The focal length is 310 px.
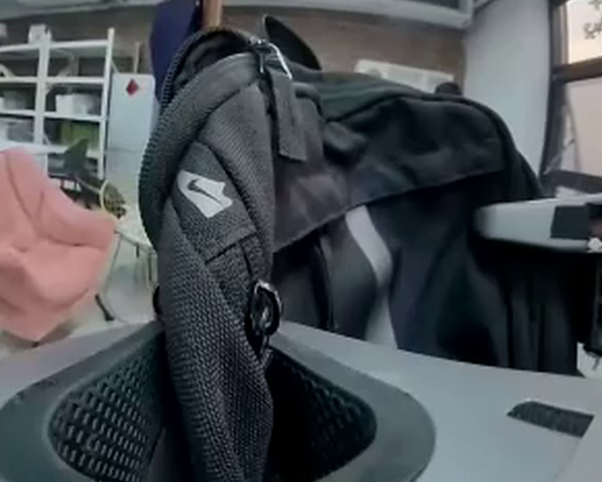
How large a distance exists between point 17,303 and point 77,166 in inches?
89.33

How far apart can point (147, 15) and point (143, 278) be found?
3131mm

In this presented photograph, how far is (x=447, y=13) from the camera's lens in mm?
2695

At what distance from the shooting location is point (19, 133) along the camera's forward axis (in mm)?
2565

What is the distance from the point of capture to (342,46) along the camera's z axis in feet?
10.07

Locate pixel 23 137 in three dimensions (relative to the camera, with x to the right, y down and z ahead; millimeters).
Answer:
(-3232, -1122, 2592)

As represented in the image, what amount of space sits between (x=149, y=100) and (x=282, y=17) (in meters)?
1.75

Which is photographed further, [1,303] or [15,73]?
[15,73]

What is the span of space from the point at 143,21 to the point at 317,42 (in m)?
2.10

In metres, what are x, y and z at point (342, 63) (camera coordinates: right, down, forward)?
(0.539, -1.874, 3.127)

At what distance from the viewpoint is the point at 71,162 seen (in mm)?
2325

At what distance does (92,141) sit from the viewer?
2766 mm

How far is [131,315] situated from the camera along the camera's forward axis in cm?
151.9

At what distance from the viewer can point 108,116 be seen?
8.476ft

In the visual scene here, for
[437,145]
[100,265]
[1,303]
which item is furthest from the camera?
[100,265]

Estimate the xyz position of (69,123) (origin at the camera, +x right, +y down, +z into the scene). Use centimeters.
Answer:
(-260.4, -129.2, 272.5)

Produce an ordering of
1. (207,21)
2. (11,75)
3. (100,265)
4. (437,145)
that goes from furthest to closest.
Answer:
1. (11,75)
2. (100,265)
3. (207,21)
4. (437,145)

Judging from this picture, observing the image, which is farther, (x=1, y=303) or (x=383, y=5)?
(x=383, y=5)

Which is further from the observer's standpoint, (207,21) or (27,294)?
(27,294)

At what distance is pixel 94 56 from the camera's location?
2796 millimetres

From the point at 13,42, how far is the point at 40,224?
4.15 m

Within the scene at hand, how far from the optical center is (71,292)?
1.01m

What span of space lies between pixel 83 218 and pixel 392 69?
121.97 inches
